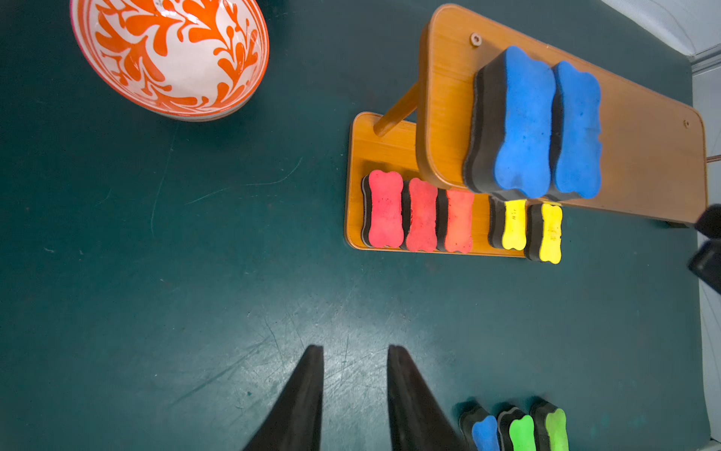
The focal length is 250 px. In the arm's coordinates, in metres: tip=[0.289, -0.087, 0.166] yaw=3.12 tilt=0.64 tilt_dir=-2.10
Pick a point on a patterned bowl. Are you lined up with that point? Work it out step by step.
Patterned bowl: pixel (178, 53)
Going straight down, the gripper lands at: (301, 289)
Error right in the image ≈ -0.103 m
Error up in the image ≈ 0.186 m
Image right, in the arm's axes = (cos(yaw), sin(yaw)) = (cos(3.12), sin(3.12)) = (-1.000, 0.022)
Image up, in the arm's axes = (-sin(yaw), cos(yaw)) = (-0.022, -1.000)
Move = error right · image right + error up · image up = -0.103 · (-1.000, 0.022) + 0.186 · (-0.022, -1.000) = (0.099, -0.188) m
Goal = tip + move = (0.289, -0.087) + (0.099, -0.188) = (0.388, -0.275) m
Distance to move = √(0.099² + (-0.188)²) = 0.212 m
Lined up (within 0.02 m)? 0.212 ≥ 0.02, so no
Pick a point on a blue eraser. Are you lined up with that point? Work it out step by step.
Blue eraser: pixel (576, 100)
Going straight down, the gripper lands at: (301, 289)
Error right in the image ≈ 0.127 m
Error up in the image ≈ 0.114 m
Image right, in the arm's axes = (cos(yaw), sin(yaw)) = (cos(3.12), sin(3.12)) = (-1.000, 0.022)
Image up, in the arm's axes = (-sin(yaw), cos(yaw)) = (-0.022, -1.000)
Move = error right · image right + error up · image up = 0.127 · (-1.000, 0.022) + 0.114 · (-0.022, -1.000) = (-0.130, -0.111) m
Goal = tip + move = (0.289, -0.087) + (-0.130, -0.111) = (0.159, -0.198) m
Distance to move = √((-0.130)² + (-0.111)²) = 0.171 m
Lined up (within 0.02 m)? 0.171 ≥ 0.02, so no
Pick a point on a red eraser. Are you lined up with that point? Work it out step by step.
Red eraser: pixel (381, 233)
Going straight down, the gripper lands at: (301, 289)
Error right in the image ≈ 0.071 m
Error up in the image ≈ 0.050 m
Image right, in the arm's axes = (cos(yaw), sin(yaw)) = (cos(3.12), sin(3.12)) = (-1.000, 0.022)
Image up, in the arm's axes = (-sin(yaw), cos(yaw)) = (-0.022, -1.000)
Move = error right · image right + error up · image up = 0.071 · (-1.000, 0.022) + 0.050 · (-0.022, -1.000) = (-0.072, -0.048) m
Goal = tip + move = (0.289, -0.087) + (-0.072, -0.048) = (0.217, -0.135) m
Distance to move = √((-0.072)² + (-0.048)²) = 0.087 m
Lined up (within 0.02 m)? 0.087 ≥ 0.02, so no
